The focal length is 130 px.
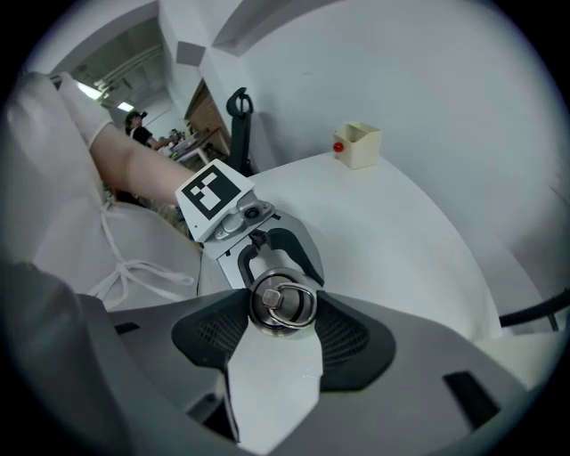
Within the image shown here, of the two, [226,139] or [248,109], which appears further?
[226,139]

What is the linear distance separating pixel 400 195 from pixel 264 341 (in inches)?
16.87

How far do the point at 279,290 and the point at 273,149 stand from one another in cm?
126.2

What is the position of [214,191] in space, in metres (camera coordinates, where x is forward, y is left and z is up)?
(0.150, 0.087, 0.044)

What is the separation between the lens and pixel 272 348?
176 millimetres

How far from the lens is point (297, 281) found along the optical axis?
99 millimetres

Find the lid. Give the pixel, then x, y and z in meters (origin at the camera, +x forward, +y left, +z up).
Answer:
[282,302], at (0.090, 0.002, -0.055)

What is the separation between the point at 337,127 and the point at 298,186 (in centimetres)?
46.2

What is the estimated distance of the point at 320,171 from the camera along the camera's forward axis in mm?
392

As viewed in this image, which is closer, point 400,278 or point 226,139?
point 400,278

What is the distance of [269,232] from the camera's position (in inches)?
6.80

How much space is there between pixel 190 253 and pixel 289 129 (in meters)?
0.921

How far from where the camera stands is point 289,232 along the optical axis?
6.73 inches

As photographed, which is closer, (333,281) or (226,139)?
(333,281)

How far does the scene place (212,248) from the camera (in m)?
0.156

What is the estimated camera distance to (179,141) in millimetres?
2726

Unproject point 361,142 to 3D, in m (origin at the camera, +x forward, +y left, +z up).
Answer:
(0.291, -0.199, 0.224)

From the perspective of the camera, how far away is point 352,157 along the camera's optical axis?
32.9cm
